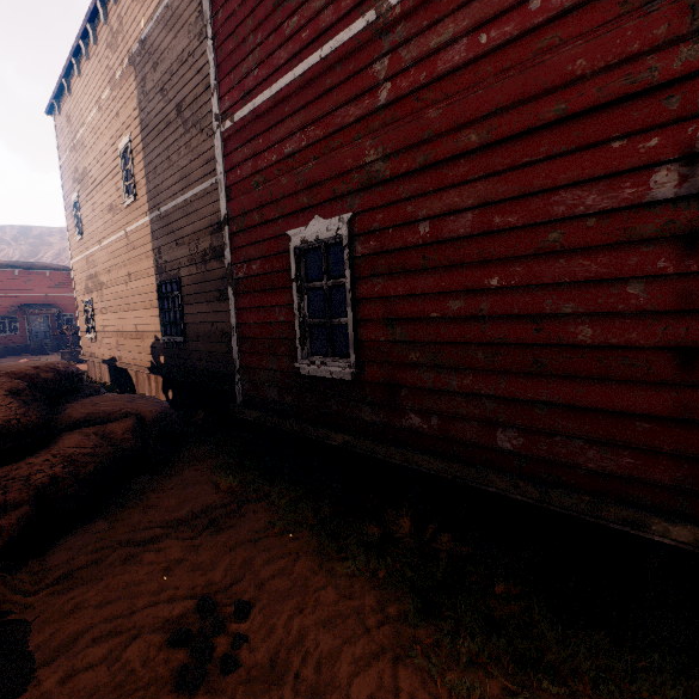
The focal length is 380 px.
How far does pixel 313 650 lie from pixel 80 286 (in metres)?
17.2

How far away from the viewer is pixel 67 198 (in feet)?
50.2

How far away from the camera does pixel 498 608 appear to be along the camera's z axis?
9.99 feet

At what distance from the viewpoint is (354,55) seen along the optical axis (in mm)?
3601

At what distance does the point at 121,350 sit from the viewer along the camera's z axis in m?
12.6

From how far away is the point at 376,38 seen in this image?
3.41 metres

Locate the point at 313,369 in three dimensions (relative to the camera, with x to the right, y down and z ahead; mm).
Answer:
(-420, 230, 4463)

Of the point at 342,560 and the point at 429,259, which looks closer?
the point at 429,259

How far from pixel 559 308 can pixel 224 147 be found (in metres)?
4.91

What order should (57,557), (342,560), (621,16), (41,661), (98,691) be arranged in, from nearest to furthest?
(621,16) < (98,691) < (41,661) < (342,560) < (57,557)

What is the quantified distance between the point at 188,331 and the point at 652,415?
8.63 m

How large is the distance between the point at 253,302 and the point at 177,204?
494cm

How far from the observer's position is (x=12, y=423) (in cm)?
469

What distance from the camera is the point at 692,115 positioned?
83.0 inches

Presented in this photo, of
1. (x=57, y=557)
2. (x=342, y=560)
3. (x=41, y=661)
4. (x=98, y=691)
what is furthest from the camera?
(x=57, y=557)

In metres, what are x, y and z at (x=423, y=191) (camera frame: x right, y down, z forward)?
(0.63, -1.36, 3.26)

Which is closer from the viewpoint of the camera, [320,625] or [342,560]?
[320,625]

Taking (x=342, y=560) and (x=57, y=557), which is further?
(x=57, y=557)

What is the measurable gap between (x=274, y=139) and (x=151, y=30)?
7.07 m

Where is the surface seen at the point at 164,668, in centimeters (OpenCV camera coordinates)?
(-129, 221, 267)

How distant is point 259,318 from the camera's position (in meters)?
5.19

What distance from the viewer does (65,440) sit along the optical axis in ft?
16.6

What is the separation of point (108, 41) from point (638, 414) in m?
14.6
